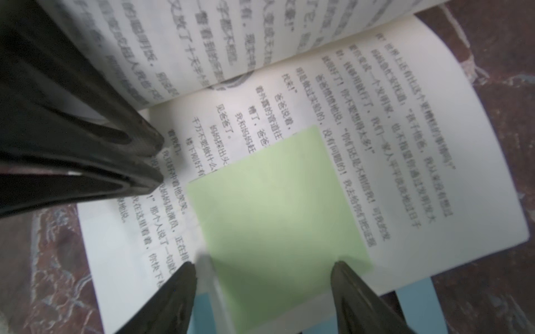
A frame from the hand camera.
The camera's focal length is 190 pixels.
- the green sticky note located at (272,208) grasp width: 8.2 cm
